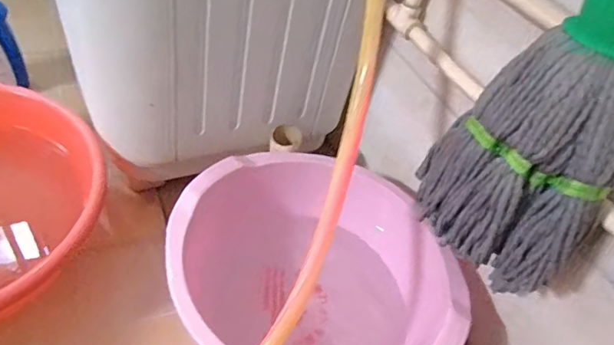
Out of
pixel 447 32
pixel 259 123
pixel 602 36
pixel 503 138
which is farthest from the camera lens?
pixel 259 123

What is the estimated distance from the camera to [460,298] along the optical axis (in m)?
0.614

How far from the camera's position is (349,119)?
57.5 cm

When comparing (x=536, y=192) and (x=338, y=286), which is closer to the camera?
(x=536, y=192)

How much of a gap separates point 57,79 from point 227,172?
3.431 feet

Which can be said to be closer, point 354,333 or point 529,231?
point 529,231

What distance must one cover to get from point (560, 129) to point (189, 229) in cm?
43.4

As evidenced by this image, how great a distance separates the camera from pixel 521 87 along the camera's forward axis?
452mm

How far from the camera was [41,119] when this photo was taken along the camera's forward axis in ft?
2.586

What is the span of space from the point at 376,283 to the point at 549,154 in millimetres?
352

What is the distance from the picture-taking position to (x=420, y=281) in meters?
0.700

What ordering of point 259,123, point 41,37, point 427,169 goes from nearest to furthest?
point 427,169
point 259,123
point 41,37

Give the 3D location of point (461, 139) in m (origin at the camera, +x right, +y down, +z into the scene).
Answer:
(0.159, -0.033, 0.526)

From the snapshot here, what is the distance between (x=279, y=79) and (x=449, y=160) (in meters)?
0.307

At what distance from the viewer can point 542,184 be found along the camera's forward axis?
0.481 metres

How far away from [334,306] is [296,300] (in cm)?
24.3

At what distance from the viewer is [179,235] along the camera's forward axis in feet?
2.006

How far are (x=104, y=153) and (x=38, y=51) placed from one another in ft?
2.905

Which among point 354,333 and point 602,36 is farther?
point 354,333

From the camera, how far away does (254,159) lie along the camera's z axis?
0.723 metres

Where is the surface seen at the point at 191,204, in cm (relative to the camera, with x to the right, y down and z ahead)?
(-16.2, 4.4, 63.7)

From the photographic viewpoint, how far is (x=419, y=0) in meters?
0.704

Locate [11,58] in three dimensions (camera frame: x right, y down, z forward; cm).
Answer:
(-61.8, -23.8, 92.8)
